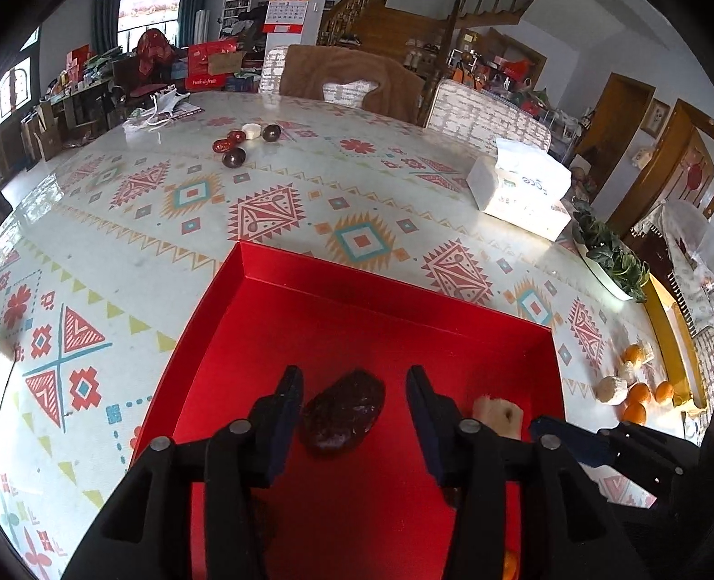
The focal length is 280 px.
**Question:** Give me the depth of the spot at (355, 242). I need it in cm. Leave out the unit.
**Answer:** 23.8

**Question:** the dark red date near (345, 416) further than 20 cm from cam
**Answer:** no

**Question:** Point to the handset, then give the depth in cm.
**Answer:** handset not visible

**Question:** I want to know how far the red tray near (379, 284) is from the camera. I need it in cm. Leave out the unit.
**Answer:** 17.2

